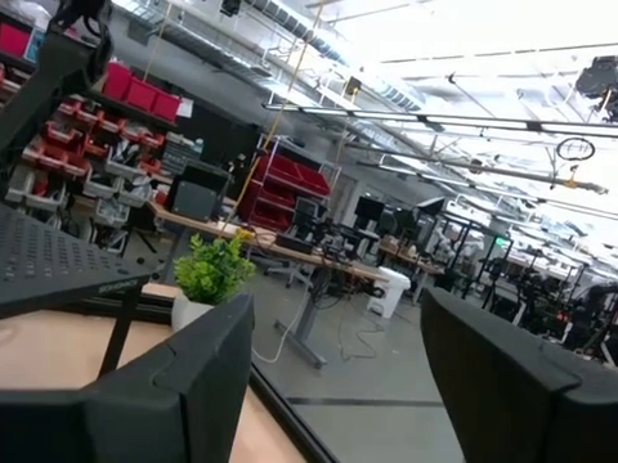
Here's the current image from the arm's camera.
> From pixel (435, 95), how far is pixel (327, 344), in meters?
Just about 3.160m.
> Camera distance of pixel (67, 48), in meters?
Roughly 0.575m from the viewpoint.
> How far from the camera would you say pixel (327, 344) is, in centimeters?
Depth: 347.0cm.
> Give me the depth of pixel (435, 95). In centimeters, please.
About 486.0cm from the camera.
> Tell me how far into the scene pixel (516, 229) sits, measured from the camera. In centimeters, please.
485.6cm from the camera.
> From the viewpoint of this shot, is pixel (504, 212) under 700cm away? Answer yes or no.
yes
